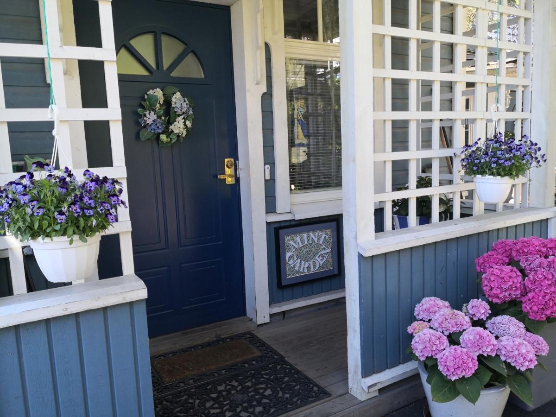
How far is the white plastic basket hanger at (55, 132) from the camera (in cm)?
150.3
